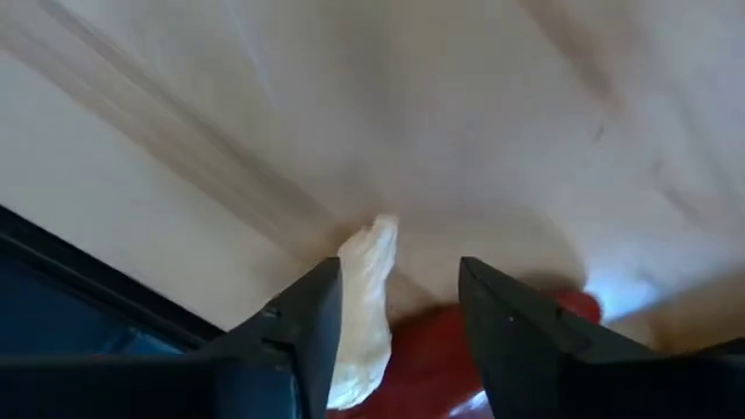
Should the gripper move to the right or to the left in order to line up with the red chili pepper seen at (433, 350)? right
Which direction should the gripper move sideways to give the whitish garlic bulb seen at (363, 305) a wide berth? right
